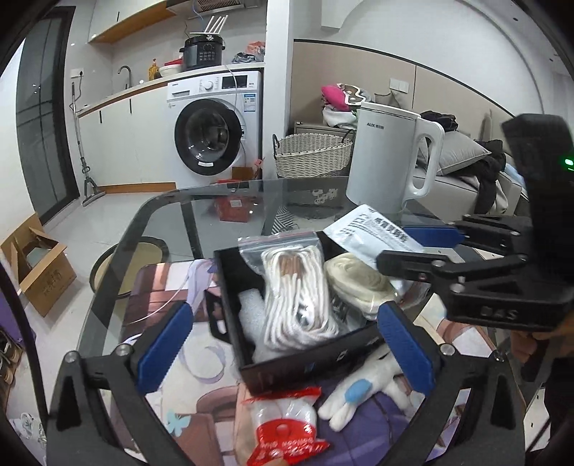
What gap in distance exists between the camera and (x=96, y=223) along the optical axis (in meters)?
1.179

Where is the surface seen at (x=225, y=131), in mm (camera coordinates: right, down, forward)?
(-375, -661, 1207)

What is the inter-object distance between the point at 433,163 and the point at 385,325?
394 millimetres

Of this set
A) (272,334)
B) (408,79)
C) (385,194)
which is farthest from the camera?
(408,79)

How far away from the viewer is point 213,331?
146 mm

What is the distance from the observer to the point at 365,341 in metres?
0.155

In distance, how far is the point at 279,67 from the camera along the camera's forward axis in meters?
0.964

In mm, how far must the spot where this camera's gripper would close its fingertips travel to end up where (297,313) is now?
37

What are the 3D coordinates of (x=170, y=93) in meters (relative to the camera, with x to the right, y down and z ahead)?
(-0.718, -0.901, 1.006)

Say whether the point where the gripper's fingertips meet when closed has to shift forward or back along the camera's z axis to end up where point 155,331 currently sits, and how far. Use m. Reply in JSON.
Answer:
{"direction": "back", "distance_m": 0.056}

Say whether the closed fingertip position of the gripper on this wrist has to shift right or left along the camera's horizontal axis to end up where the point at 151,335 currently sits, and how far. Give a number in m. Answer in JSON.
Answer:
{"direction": "left", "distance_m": 0.055}

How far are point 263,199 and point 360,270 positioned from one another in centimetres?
33.6

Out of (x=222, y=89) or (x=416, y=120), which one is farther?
(x=222, y=89)

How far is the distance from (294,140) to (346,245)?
123.0 cm

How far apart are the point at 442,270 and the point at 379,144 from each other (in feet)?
1.135

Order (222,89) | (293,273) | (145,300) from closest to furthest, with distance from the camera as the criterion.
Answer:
(293,273), (145,300), (222,89)

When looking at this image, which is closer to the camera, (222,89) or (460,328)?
(460,328)

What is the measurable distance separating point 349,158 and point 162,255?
107.1 cm

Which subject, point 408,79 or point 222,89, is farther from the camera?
point 408,79

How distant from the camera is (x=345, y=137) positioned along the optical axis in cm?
127.3

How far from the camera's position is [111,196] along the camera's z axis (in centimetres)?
153.2

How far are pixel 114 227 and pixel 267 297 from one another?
1.522m

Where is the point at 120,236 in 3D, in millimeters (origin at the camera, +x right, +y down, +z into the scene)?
(-1027, -10, 1089)

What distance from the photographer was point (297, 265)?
0.610ft

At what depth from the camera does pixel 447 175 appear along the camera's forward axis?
3.583ft

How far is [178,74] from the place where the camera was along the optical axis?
3.200ft

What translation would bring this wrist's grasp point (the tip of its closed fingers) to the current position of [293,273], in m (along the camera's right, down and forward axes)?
(0.006, -0.005, 0.051)
